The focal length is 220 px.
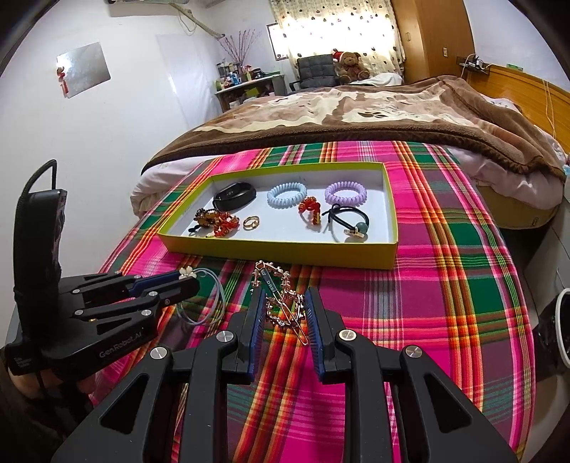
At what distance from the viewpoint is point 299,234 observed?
9.36 inches

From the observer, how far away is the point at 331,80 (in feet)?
6.099

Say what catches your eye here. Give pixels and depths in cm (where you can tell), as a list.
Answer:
- yellow-green tray [285, 253]: 20.1 cm
- black hair tie [344, 218]
- rose-gold hair clip [281, 300]

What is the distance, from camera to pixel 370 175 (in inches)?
10.56

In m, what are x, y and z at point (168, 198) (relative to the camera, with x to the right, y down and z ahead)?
(-0.239, -0.085, 0.408)

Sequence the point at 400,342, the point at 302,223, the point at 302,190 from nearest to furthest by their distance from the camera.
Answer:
the point at 400,342
the point at 302,223
the point at 302,190

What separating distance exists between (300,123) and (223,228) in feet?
2.195

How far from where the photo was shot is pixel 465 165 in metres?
0.398

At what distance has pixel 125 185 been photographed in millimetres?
1230

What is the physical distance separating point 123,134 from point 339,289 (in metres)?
1.726

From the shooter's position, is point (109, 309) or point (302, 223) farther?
point (302, 223)

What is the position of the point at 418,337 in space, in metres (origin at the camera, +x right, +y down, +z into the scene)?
(0.101, 0.074, 0.130)

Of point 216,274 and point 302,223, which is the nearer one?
point 216,274

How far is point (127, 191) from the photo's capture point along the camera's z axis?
125.2 cm

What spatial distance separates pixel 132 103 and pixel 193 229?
166.8cm

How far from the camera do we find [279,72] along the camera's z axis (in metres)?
2.096

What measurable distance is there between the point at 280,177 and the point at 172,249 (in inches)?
7.27

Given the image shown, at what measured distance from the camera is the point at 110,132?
101.8cm
